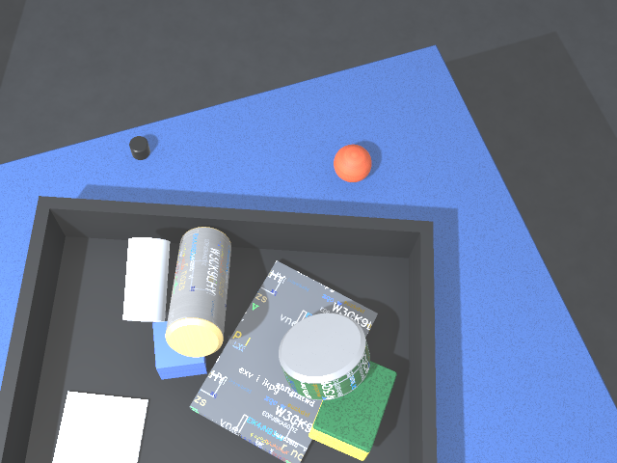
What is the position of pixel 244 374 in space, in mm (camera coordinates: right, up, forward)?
(-65, -144, 815)

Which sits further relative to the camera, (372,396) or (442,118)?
(442,118)

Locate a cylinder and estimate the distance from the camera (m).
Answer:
(147,280), 0.774 m

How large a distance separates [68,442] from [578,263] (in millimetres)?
1393

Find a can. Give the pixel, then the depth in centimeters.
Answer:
(200, 293), 75.3 centimeters

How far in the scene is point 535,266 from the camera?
89.6cm

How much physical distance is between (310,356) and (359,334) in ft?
0.165

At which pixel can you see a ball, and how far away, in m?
[352,163], 0.889 m

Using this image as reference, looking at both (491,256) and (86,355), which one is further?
(491,256)

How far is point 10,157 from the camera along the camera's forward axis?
75.01 inches

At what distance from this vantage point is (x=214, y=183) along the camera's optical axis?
0.915 meters

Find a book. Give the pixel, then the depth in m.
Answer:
(254, 369), 0.818 m

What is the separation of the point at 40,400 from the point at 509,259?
0.517 m

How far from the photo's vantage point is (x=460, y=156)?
3.103 ft

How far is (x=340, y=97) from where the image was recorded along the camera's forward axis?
38.14 inches

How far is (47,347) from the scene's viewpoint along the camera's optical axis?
82.8 centimetres

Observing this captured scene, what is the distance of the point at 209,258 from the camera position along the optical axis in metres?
0.790

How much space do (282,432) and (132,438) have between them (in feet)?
0.483

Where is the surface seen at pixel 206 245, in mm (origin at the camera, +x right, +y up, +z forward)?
(-101, -14, 803)

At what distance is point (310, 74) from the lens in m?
2.042

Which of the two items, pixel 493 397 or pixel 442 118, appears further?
pixel 442 118
